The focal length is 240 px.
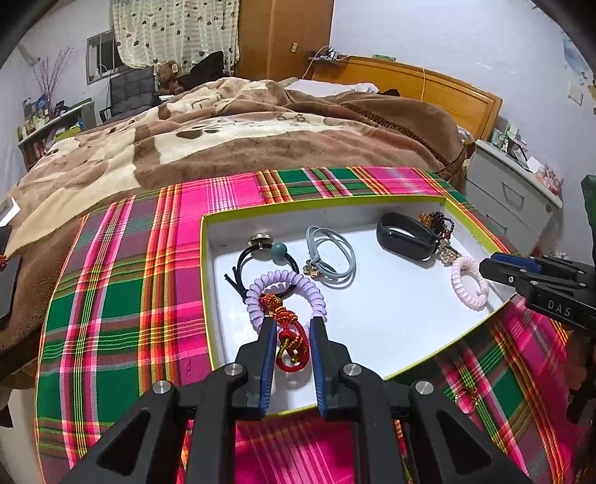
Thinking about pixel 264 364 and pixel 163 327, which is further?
pixel 163 327

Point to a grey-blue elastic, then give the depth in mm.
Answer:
(333, 259), 197 mm

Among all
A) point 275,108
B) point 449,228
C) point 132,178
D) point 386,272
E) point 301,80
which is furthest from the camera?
point 301,80

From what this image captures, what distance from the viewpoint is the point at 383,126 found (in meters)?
0.785

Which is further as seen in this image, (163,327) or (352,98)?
(352,98)

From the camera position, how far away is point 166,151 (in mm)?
516

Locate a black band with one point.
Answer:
[408,236]

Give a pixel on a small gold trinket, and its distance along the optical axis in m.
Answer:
[467,398], 0.109 m

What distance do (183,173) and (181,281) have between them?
33.8 cm

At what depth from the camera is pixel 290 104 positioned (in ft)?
3.235

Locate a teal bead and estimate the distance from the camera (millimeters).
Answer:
[279, 250], 187 millimeters

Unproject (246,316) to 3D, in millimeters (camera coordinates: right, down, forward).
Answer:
(-35, 50, 151)

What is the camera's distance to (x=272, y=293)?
0.162 m

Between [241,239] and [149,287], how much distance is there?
3.47 inches

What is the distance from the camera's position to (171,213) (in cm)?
23.3

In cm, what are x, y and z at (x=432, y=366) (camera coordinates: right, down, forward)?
(9.6, 8.5, 13.0)

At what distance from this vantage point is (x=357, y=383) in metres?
0.067

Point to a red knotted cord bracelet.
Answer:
(288, 332)

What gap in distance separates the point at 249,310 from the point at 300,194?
0.169m

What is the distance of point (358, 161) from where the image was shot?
0.524 m

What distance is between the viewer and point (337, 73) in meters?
1.489

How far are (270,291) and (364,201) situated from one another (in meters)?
0.129

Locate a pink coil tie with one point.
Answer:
(469, 284)
